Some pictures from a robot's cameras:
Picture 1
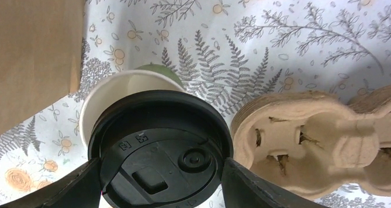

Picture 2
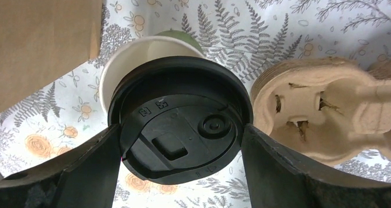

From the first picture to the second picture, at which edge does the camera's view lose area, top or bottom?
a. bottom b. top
b

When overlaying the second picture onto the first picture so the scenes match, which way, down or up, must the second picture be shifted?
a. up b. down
b

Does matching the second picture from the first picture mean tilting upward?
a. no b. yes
a

